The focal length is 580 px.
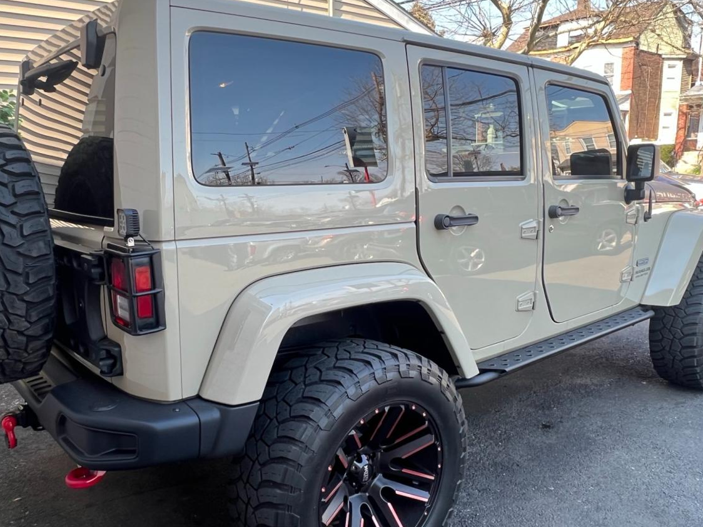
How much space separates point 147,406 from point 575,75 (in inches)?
111

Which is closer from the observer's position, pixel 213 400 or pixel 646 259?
pixel 213 400

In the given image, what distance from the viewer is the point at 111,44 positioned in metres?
1.87

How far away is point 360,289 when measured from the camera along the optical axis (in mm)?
2089

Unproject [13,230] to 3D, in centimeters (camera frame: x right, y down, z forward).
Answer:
(-108, -11, 182)

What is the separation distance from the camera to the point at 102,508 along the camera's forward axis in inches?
108

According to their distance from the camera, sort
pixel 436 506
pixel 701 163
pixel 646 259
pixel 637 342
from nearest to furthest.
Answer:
pixel 436 506
pixel 646 259
pixel 637 342
pixel 701 163

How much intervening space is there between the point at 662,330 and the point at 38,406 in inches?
147

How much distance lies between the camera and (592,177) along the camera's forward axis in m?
3.34

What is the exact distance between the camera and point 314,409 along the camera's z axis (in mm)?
1935

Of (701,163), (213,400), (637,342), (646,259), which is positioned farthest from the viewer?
(701,163)

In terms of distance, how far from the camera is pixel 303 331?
2383 mm

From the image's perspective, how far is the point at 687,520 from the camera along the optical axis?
107 inches

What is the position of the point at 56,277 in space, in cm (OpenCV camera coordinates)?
(-101, 5, 195)

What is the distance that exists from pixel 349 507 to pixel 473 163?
157 centimetres

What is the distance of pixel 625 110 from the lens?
3051cm

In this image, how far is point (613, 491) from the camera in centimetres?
293

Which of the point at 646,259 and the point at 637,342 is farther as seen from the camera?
the point at 637,342

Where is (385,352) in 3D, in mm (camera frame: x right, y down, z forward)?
(126, 334, 2181)

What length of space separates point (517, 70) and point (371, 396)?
1.84 meters

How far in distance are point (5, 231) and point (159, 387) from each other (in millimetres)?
695

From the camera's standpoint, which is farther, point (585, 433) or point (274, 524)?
point (585, 433)

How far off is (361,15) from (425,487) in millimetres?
7857
